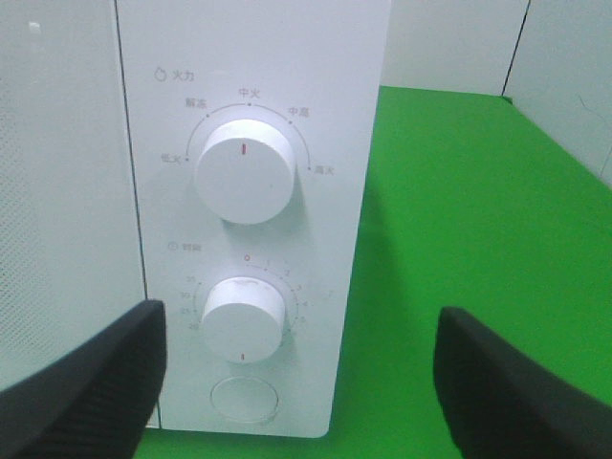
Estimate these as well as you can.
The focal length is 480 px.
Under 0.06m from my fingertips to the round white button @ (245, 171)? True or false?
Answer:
false
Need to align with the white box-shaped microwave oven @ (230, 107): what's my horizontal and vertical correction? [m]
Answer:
left: 0.026m / up: 0.045m
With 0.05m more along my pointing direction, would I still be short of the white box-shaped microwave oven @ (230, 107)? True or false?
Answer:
true
